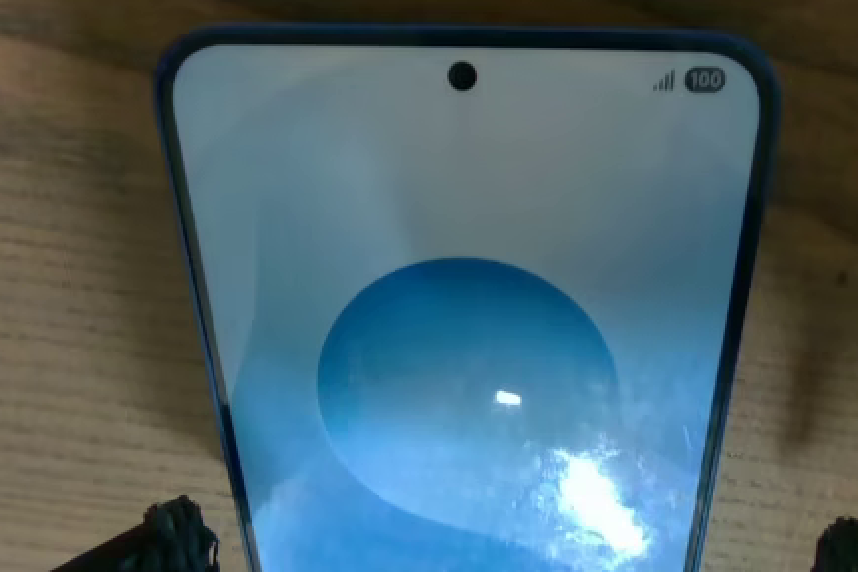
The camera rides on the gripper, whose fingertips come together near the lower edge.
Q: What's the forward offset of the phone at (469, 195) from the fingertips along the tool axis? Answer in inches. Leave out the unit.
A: 0.4
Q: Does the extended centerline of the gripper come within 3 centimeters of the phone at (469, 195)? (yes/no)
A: No.
